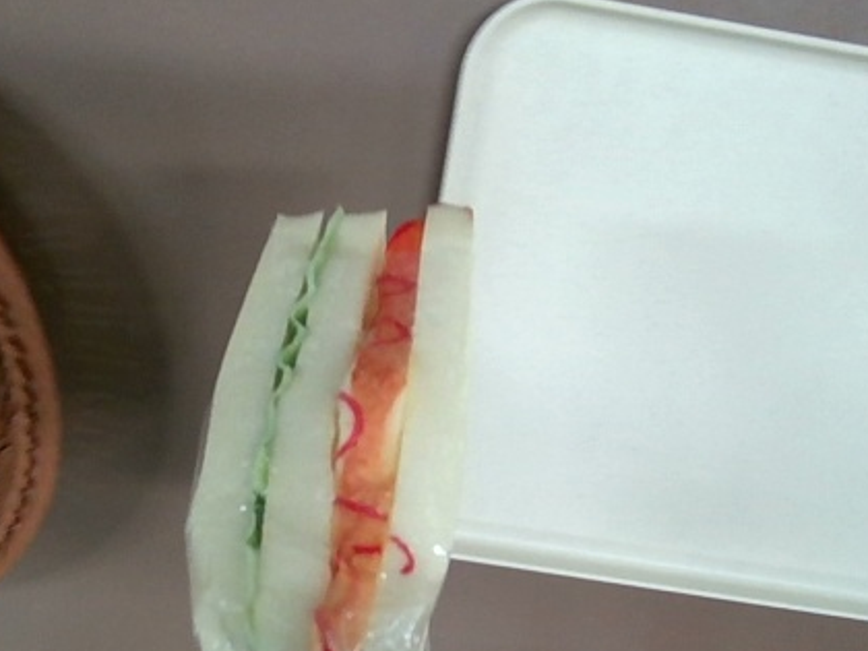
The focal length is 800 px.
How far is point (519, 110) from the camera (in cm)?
32.9
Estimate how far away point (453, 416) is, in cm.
15.0
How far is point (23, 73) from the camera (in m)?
0.34
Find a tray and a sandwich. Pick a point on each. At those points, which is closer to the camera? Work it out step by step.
Tray: pixel (773, 317), depth: about 36.4 cm
Sandwich: pixel (335, 521), depth: about 13.8 cm
Depths: 13.8 < 36.4
Closer to the camera: sandwich
